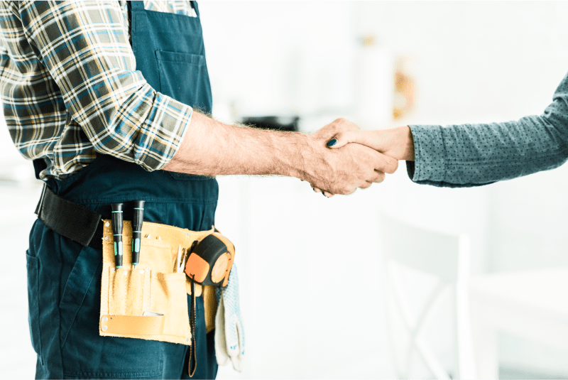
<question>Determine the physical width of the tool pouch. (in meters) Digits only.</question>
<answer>0.21</answer>
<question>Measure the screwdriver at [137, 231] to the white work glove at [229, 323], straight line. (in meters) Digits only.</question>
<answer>0.29</answer>
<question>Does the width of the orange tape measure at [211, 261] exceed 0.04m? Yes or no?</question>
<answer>Yes.</answer>
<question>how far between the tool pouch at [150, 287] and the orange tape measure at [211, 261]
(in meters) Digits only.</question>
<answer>0.12</answer>
